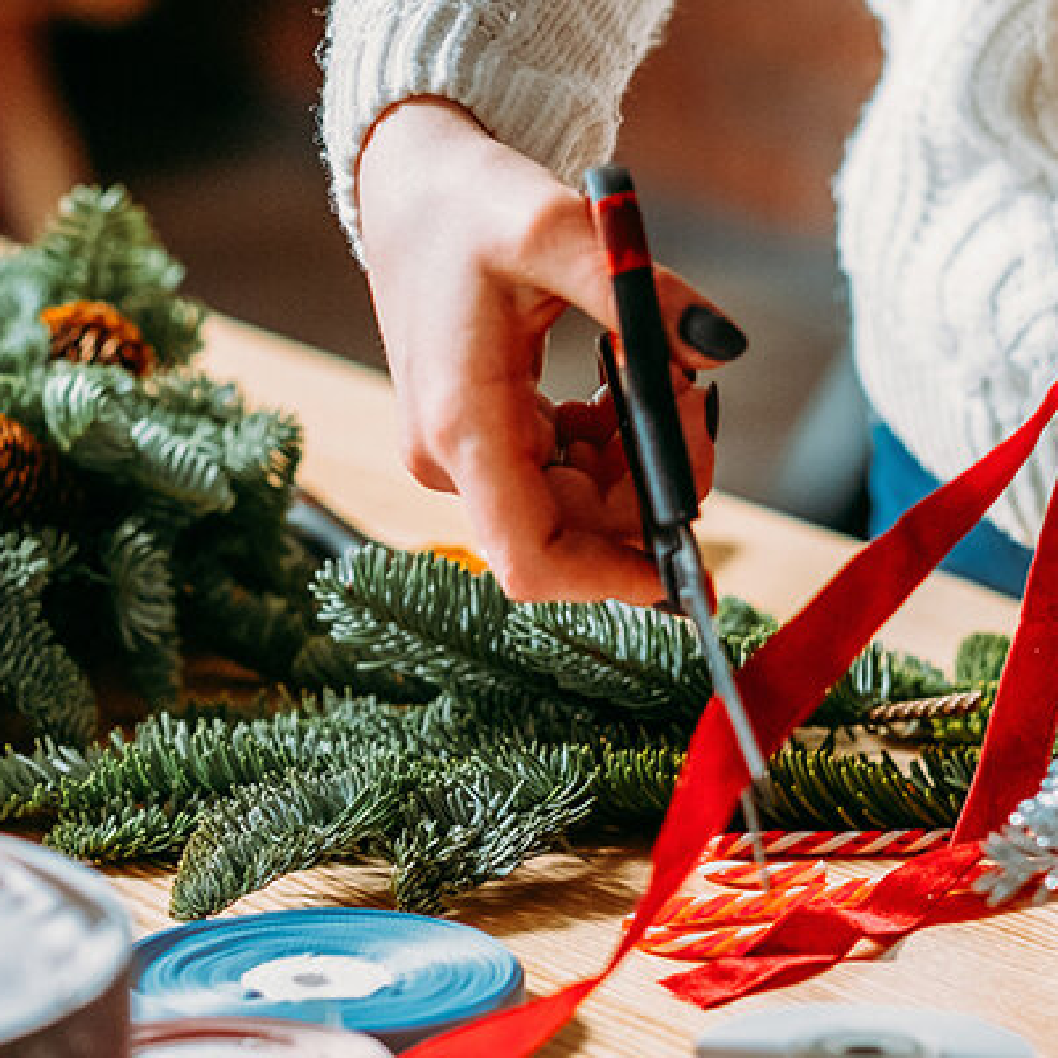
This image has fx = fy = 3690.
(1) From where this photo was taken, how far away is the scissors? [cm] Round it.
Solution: It's 89 centimetres away.
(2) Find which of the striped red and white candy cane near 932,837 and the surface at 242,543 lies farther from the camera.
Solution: The farther one is the surface at 242,543.
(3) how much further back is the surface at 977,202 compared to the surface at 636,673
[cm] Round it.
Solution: About 21 centimetres.
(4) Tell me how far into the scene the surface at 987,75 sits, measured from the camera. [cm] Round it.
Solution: Roughly 125 centimetres.
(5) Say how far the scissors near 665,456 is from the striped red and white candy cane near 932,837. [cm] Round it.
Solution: The distance is about 19 centimetres.
